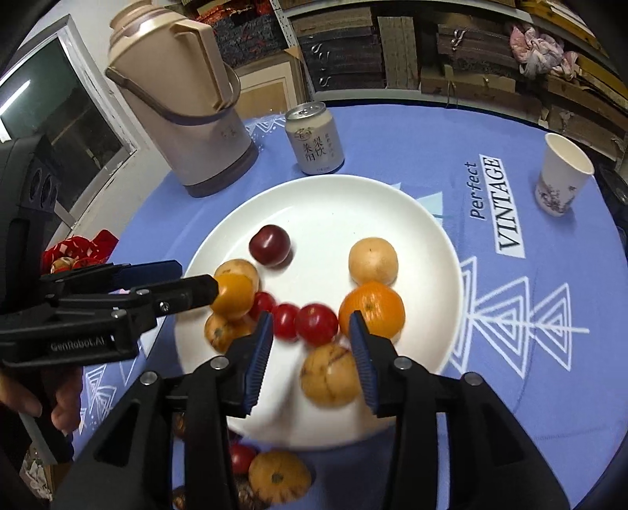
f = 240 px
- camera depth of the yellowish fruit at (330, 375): 0.136m
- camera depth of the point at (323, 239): 0.244m
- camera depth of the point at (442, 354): 0.130m
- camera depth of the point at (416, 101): 0.900m
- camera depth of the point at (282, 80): 0.971m
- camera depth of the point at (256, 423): 0.142m
